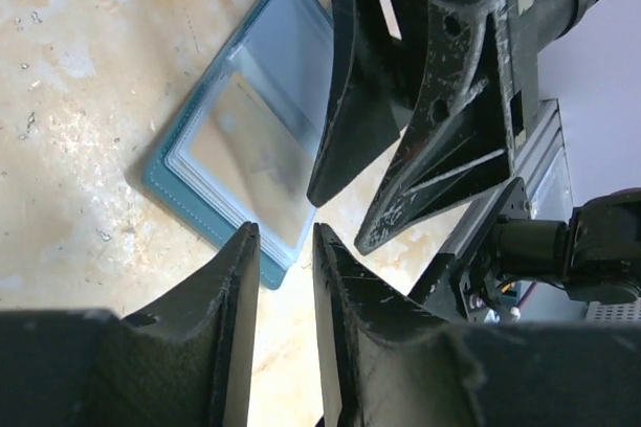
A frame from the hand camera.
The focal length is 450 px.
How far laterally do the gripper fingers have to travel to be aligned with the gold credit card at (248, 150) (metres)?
Left 0.018 metres
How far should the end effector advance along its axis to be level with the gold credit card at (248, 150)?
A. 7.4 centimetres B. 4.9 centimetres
A. 7.4 centimetres
